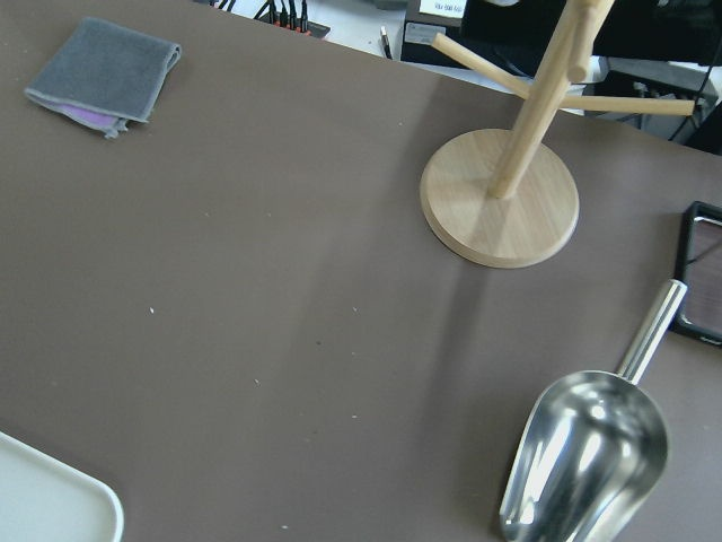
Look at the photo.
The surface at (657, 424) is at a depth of 38 centimeters.
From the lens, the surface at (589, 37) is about 31 centimeters away.
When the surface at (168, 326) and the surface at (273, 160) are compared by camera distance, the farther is the surface at (273, 160).
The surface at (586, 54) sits 30 centimeters from the camera.
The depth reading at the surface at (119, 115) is 53 centimeters.
